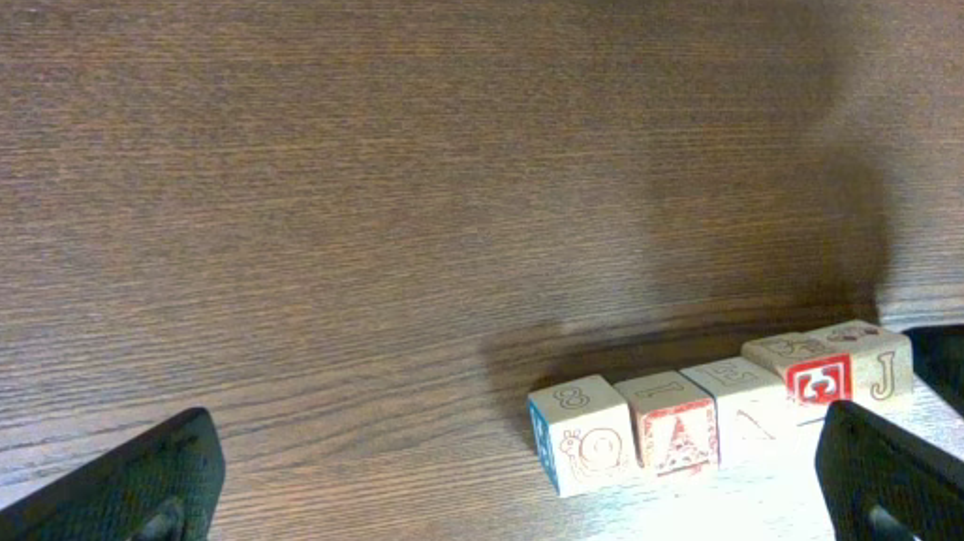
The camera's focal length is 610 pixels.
The beige cube at pixel (x=669, y=402) is located 0.151 m from the end effector's fingertips.
